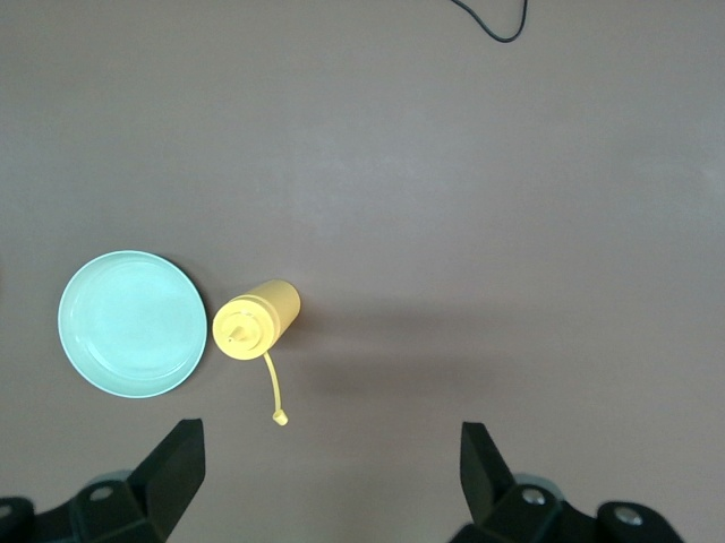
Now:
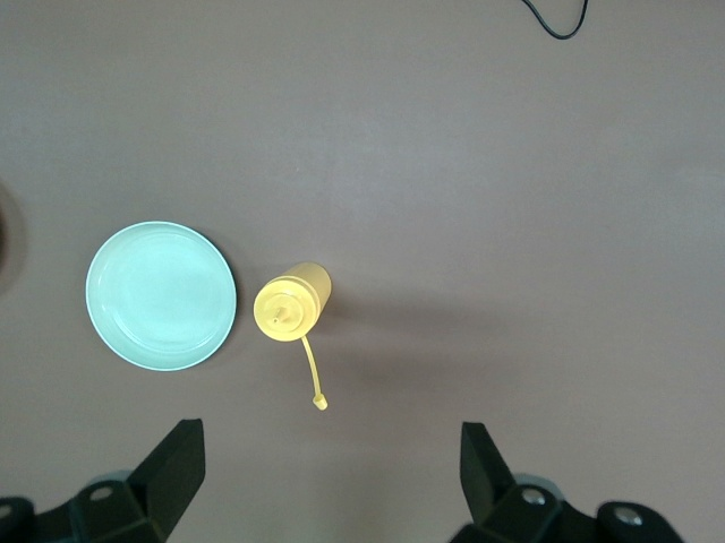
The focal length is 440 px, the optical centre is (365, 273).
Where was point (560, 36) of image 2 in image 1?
[503, 40]
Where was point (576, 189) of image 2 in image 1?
[533, 187]
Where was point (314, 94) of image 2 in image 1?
[268, 115]
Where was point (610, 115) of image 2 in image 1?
[559, 112]
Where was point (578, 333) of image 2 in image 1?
[549, 329]
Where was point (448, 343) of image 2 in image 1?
[420, 349]
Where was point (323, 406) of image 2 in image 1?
[283, 422]
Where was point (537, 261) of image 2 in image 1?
[502, 261]
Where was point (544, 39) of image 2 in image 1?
[488, 43]
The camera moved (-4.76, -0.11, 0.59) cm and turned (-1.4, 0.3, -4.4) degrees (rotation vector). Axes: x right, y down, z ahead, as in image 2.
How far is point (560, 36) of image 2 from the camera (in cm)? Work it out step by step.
Match in image 1: (503, 40)
Lens distortion: small
Corrected for the turn = (503, 40) rotated by (1.4, -0.3, 4.4) degrees = (520, 38)
Disparity in x = 520 - 560 = -40 px
Pixels from centre = 520 - 365 = 155 px
Depth = (focal length · move right - pixels from centre · move ahead) / disparity = (440 · (-4.76) - 155 · 0.59) / (-40) = (-2094.4 - 91.45) / (-40) = -2185.85 / (-40) = 54.6 cm
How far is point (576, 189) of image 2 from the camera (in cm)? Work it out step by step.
Match in image 1: (533, 187)
Lens distortion: small
Corrected for the turn = (533, 187) rotated by (1.4, -0.3, 4.4) degrees = (538, 189)
Disparity in x = 538 - 576 = -38 px
Pixels from centre = 538 - 365 = 173 px
Depth = (focal length · move right - pixels from centre · move ahead) / disparity = (440 · (-4.76) - 173 · 0.59) / (-38) = (-2094.4 - 102.07) / (-38) = -2196.47 / (-38) = 57.8 cm
